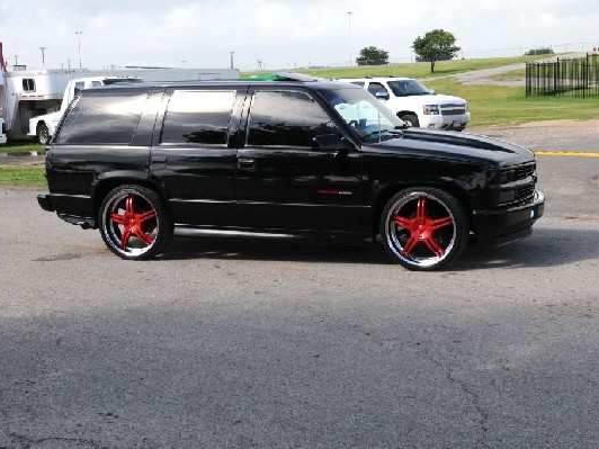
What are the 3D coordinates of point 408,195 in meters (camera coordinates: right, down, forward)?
(0.95, -0.26, 7.98)

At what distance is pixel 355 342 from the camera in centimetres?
588

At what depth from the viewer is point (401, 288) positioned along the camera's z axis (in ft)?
24.3

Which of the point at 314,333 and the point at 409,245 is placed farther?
the point at 409,245

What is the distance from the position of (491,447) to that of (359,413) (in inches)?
29.0

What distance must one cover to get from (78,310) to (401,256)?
2.87 metres

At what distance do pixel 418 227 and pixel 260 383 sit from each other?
3312mm

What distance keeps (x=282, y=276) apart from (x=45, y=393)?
10.9 feet

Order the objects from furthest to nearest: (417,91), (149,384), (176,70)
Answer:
1. (176,70)
2. (417,91)
3. (149,384)

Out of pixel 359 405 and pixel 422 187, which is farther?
pixel 422 187

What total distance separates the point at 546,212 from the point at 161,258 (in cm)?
500

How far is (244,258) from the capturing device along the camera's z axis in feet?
29.7

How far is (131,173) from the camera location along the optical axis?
8.84 metres

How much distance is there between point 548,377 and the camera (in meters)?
5.07

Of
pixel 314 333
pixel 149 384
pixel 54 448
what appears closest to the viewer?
pixel 54 448

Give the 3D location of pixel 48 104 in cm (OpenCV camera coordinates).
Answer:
(-919, -442, 3318)

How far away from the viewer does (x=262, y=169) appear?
842cm

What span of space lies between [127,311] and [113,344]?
36.6 inches

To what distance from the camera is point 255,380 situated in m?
5.17

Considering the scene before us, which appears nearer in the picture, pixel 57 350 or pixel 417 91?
pixel 57 350

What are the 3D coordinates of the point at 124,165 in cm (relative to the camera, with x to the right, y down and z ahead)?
(-172, -57, 888)

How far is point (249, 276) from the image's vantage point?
8.13 meters

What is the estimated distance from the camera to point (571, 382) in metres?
4.99
